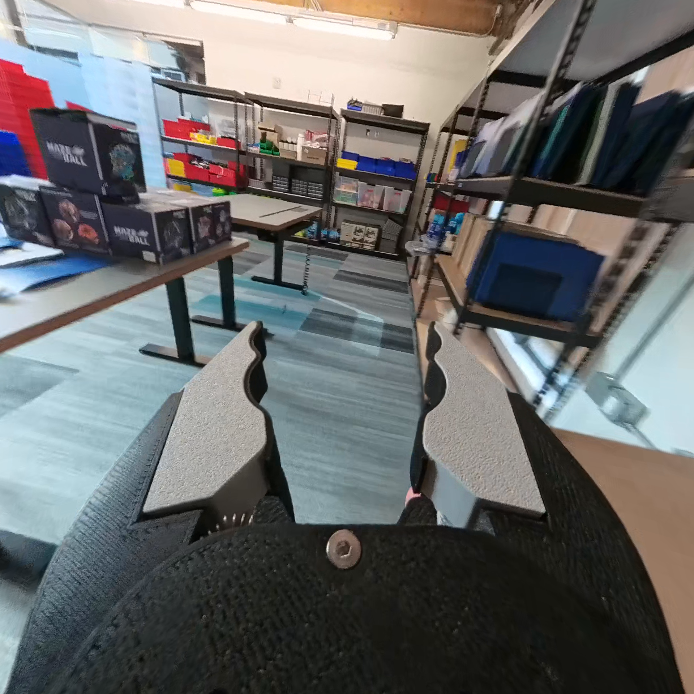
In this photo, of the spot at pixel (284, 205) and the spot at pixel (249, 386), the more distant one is the spot at pixel (284, 205).
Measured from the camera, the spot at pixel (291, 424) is 1.5 metres away.
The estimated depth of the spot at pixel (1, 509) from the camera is 1.0 metres.
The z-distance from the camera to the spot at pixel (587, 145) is 1.0 metres.
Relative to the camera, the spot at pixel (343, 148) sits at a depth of 4.7 metres.
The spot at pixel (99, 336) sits 1.8 metres from the camera.
